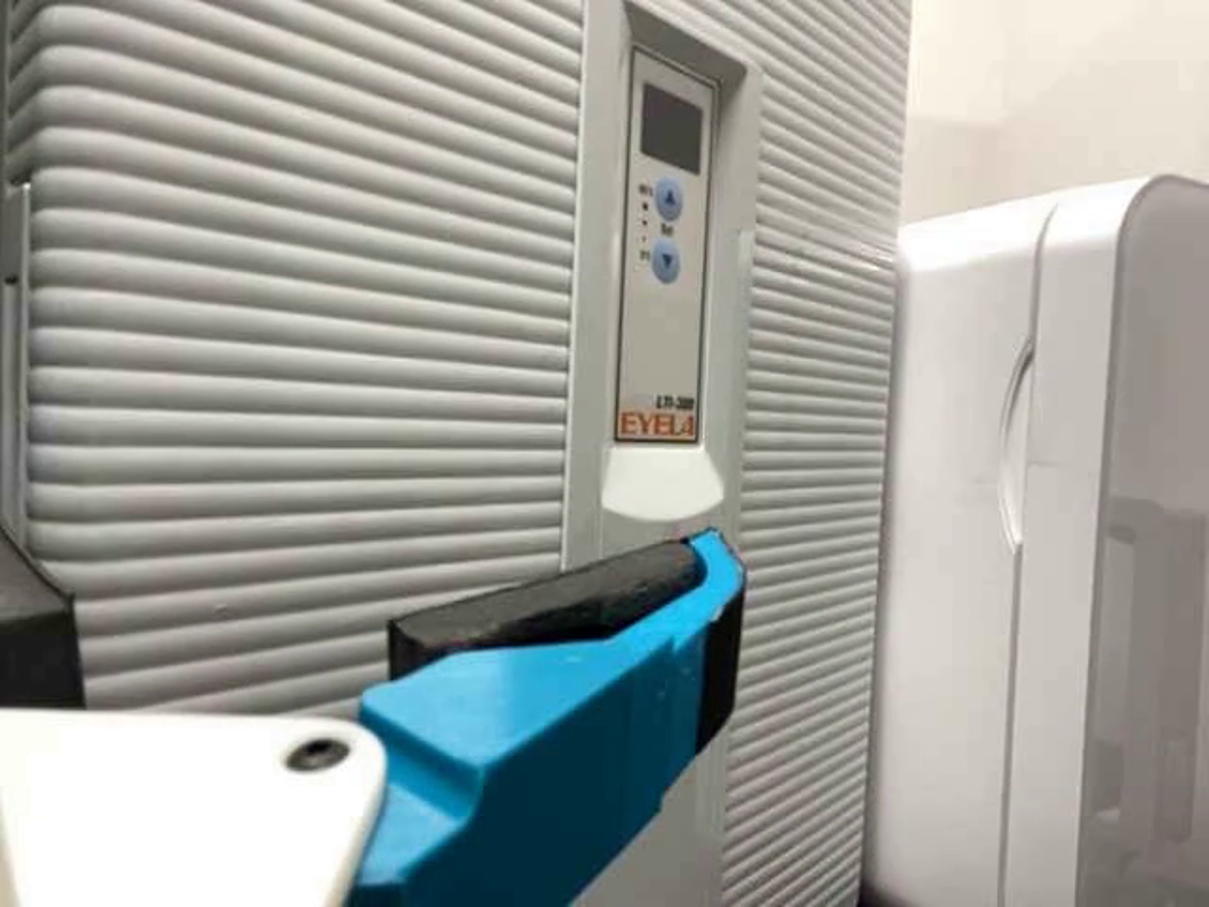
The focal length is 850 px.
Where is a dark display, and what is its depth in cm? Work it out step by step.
Location: (669, 118)
Edge pixels: (670, 164), (673, 96)
Size in the image = √((673 − 670)² + (164 − 96)²) = 68 px
Actual size ≈ 1.9 cm
Depth = focal length × actual size / size in the image = 850 × 1.9 / 68 = 23.8 cm
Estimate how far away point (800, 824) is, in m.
0.313
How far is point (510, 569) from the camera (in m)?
0.216
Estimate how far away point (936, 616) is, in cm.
32.8
